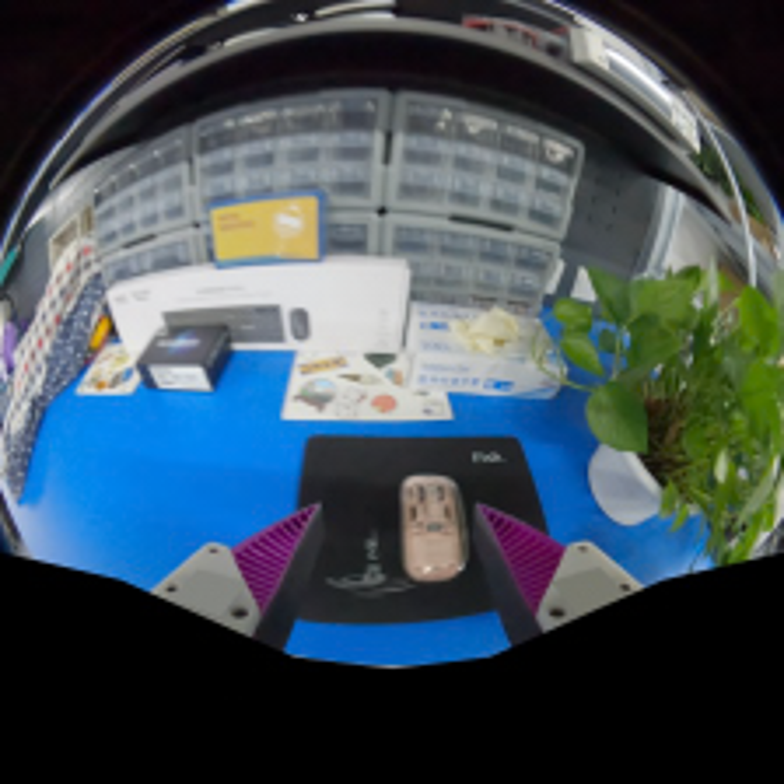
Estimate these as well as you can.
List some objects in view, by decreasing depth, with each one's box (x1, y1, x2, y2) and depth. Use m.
clear plastic drawer cabinet: [382, 214, 560, 315], 0.428 m
sticker sheet: [284, 354, 452, 420], 0.404 m
white keyboard box: [108, 256, 410, 357], 0.397 m
small black box: [136, 326, 231, 392], 0.350 m
yellow and blue box: [210, 189, 326, 266], 0.316 m
clear plastic drawer cabinet: [388, 91, 584, 238], 0.310 m
pink computer mouse: [399, 476, 469, 581], 0.239 m
black mouse pad: [298, 438, 546, 623], 0.237 m

